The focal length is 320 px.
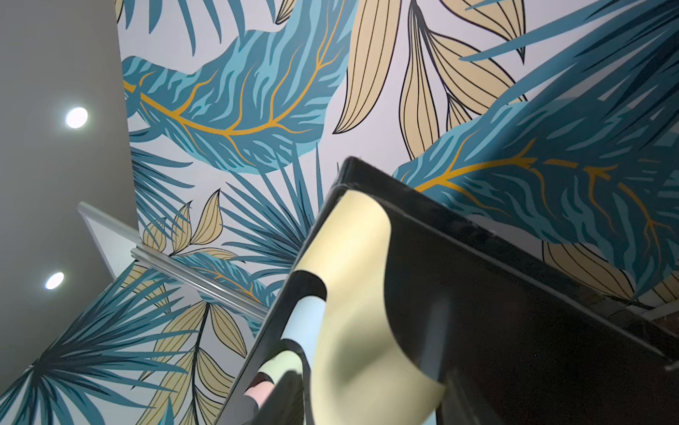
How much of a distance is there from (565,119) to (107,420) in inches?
39.54

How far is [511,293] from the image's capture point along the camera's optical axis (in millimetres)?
111

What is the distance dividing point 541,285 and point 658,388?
73 mm

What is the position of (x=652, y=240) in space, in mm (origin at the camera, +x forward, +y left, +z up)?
(417, -442, -37)

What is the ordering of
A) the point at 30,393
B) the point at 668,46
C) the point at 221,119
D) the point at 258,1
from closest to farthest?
the point at 668,46 → the point at 258,1 → the point at 221,119 → the point at 30,393

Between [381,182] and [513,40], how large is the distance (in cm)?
33.8

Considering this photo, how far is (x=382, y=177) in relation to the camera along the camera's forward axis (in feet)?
0.356

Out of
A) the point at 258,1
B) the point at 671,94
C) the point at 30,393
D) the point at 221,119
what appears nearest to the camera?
the point at 671,94

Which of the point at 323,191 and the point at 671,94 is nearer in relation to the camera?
the point at 671,94

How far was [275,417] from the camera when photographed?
7.7cm

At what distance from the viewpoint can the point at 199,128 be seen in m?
0.614

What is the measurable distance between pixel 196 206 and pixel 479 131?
2.050ft

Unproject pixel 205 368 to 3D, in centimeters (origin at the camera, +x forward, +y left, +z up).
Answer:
(87.1, 33.2, -36.3)

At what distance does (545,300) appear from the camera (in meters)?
0.109

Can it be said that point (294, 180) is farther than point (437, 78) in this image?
Yes

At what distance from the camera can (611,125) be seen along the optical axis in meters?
0.351

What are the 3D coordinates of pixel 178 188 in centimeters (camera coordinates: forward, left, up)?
(75.1, 34.7, 5.0)

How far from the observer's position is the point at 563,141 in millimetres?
383

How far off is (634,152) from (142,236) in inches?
42.17

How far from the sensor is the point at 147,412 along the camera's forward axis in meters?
0.790

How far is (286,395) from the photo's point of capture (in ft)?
0.277

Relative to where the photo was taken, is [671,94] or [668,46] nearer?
[668,46]

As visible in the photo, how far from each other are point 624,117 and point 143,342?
1034 mm
